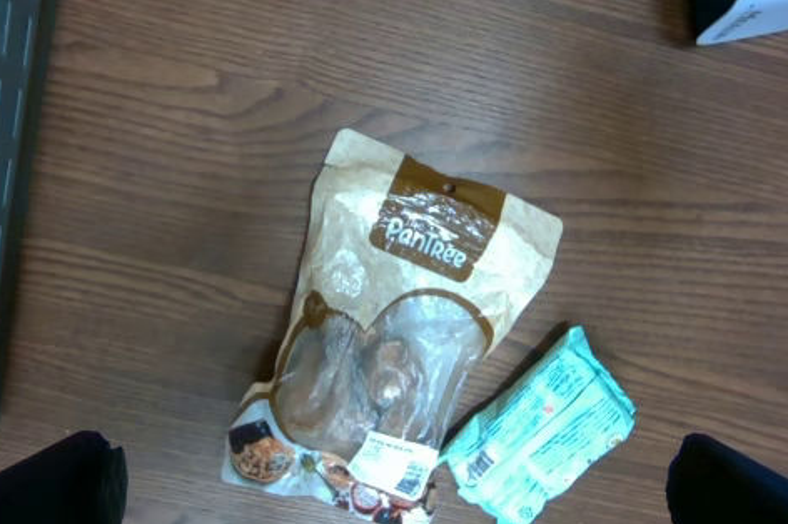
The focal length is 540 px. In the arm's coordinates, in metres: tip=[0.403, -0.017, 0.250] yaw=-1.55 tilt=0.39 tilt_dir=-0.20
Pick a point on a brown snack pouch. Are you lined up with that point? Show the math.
Brown snack pouch: pixel (429, 247)
Where the gripper would land: (341, 299)
Error right in the image ~ 0.055 m
Error up in the image ~ 0.031 m
Image right, in the arm's axes = (cos(yaw), sin(yaw)) = (cos(-1.55), sin(-1.55)) = (0.021, -1.000)
Image up, in the arm's axes = (-sin(yaw), cos(yaw)) = (1.000, 0.021)
Move = error right * image right + error up * image up = 0.055 * (0.021, -1.000) + 0.031 * (1.000, 0.021) = (0.032, -0.054) m
Goal = tip + move = (0.403, -0.017) + (0.032, -0.054) = (0.435, -0.071) m
Distance to move = sqrt(0.032**2 + (-0.054)**2) = 0.063 m
Lined up (within 0.02 m)? 0.063 >= 0.02, so no
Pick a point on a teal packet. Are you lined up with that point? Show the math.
Teal packet: pixel (551, 424)
Where the gripper would land: (341, 299)
Error right in the image ~ 0.133 m
Error up in the image ~ -0.080 m
Image right, in the arm's axes = (cos(yaw), sin(yaw)) = (cos(-1.55), sin(-1.55)) = (0.021, -1.000)
Image up, in the arm's axes = (-sin(yaw), cos(yaw)) = (1.000, 0.021)
Move = error right * image right + error up * image up = 0.133 * (0.021, -1.000) + (-0.080) * (1.000, 0.021) = (-0.077, -0.135) m
Goal = tip + move = (0.403, -0.017) + (-0.077, -0.135) = (0.326, -0.152) m
Distance to move = sqrt((-0.077)**2 + (-0.135)**2) = 0.155 m
Lined up (within 0.02 m)? 0.155 >= 0.02, so no
